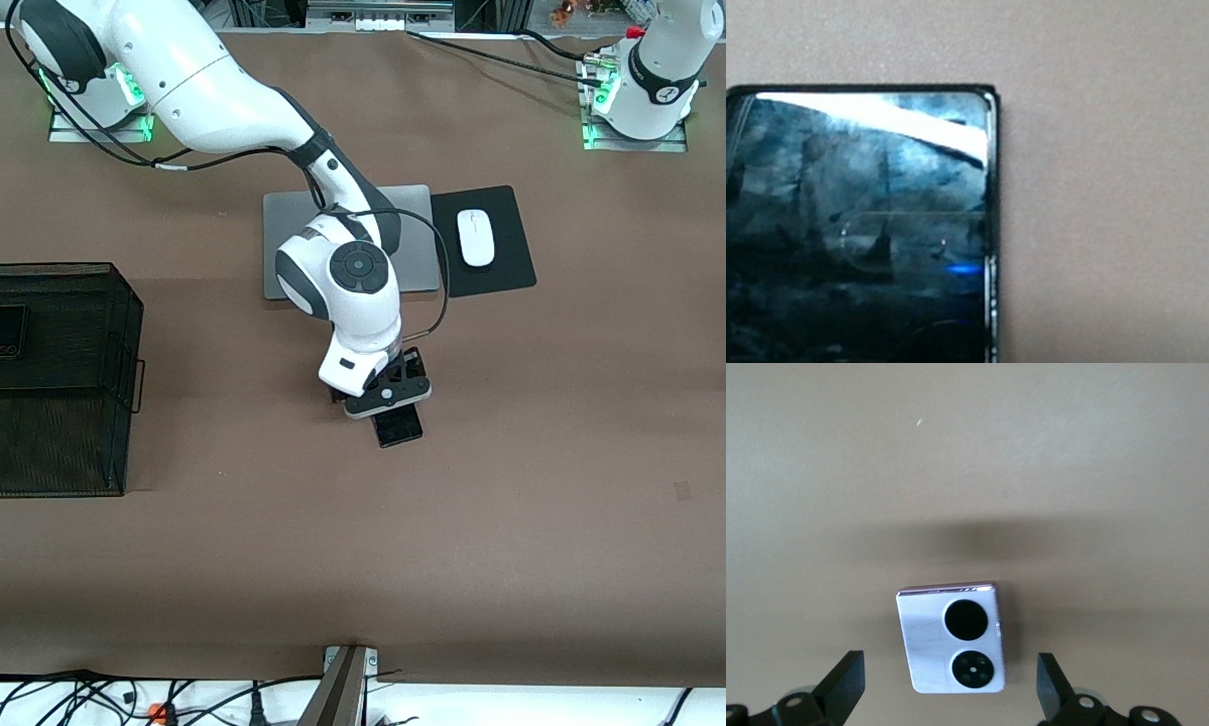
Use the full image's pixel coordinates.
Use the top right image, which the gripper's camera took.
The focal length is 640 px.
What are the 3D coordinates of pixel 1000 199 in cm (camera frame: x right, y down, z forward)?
(0.9, 0.5, 16.9)

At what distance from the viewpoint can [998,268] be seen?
0.165 m

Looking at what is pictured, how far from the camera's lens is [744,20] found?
173mm

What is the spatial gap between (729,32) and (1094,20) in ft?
0.326

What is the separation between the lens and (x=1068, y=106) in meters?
0.171

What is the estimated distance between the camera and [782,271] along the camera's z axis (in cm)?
15.9

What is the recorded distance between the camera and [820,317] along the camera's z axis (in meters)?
0.158

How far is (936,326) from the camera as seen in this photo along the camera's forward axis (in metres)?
0.157

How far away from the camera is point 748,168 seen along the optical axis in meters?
0.161

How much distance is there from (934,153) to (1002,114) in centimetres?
2.3

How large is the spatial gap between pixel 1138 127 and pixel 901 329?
8.1 centimetres

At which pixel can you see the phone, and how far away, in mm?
[855,278], 159 mm

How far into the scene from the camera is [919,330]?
15.7 centimetres

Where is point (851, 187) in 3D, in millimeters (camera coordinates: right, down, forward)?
(-29, 1, 161)

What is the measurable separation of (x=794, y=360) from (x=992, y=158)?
0.230ft
